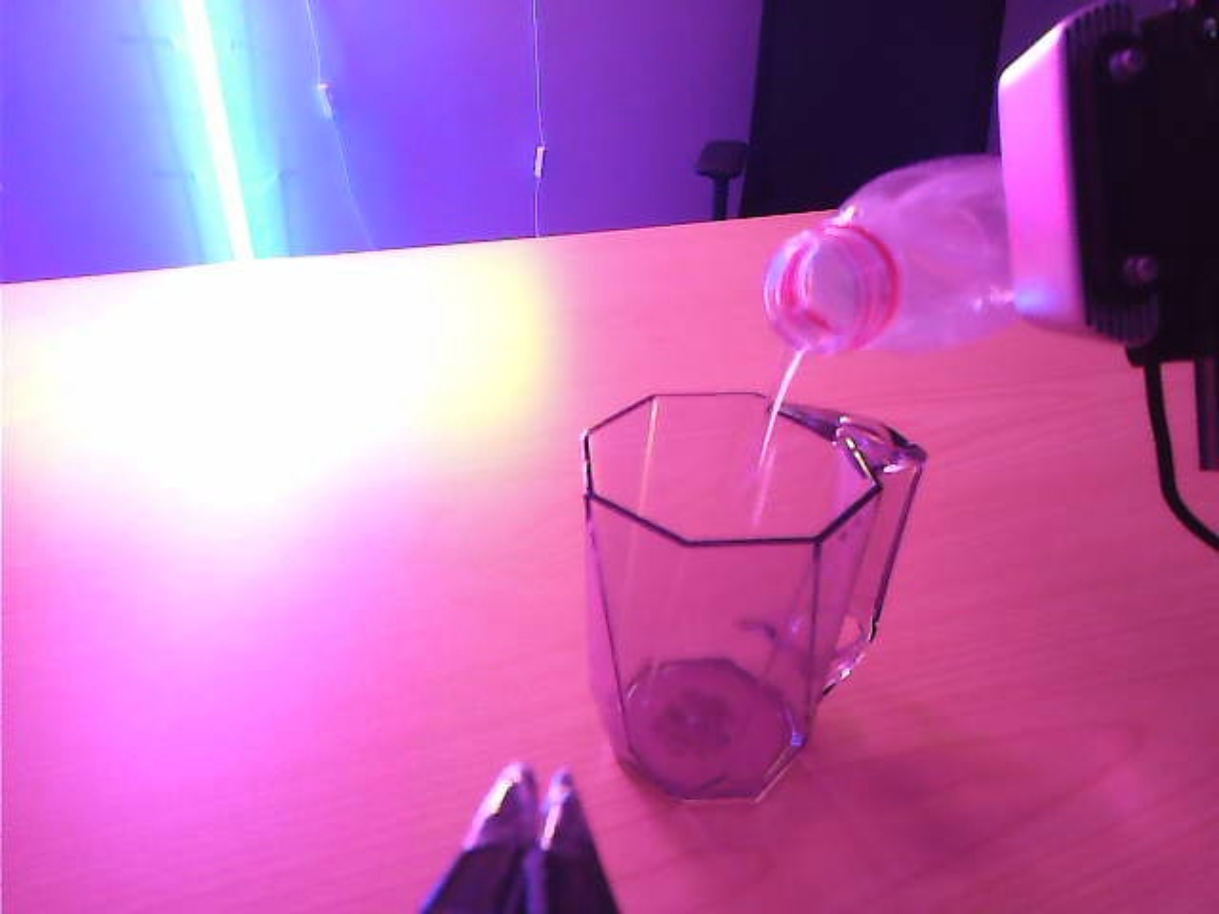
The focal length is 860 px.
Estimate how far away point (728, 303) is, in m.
0.612
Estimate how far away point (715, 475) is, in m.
0.278
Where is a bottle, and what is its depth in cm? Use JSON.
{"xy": [907, 271], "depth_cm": 22.3}
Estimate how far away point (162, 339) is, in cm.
54.1
